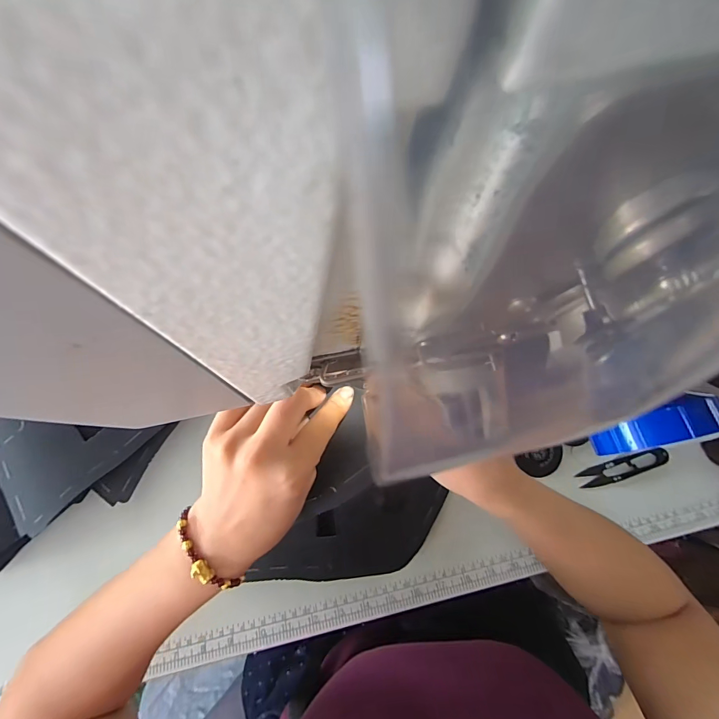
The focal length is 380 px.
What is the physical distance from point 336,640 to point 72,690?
0.292 m

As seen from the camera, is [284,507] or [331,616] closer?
[284,507]

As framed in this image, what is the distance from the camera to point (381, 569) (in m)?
0.376

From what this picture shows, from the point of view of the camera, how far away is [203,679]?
878 mm

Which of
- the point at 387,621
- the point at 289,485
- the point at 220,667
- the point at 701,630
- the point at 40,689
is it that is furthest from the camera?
the point at 220,667

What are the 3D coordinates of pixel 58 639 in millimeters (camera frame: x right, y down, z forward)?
(-190, 177, 242)

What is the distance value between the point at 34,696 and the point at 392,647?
0.228 m

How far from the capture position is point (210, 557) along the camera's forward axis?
217 millimetres

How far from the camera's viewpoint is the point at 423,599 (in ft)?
1.233

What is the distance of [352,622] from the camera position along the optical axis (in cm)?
37.0

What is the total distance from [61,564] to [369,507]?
34.2 centimetres

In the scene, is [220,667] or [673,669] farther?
[220,667]

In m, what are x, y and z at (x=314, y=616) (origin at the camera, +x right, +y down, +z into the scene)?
(-0.044, 0.249, 0.370)

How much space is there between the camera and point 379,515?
38.3 cm

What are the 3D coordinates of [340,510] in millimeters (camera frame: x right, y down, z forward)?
(-19, 149, 377)

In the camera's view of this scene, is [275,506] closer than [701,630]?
Yes

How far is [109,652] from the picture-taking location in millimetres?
230

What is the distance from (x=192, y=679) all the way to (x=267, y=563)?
2.650 ft

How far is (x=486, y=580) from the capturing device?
0.382 metres

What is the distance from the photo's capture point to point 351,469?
0.839 ft

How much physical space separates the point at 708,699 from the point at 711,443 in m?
0.292

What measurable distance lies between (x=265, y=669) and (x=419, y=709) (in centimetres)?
32.7

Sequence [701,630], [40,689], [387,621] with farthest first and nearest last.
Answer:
1. [387,621]
2. [701,630]
3. [40,689]
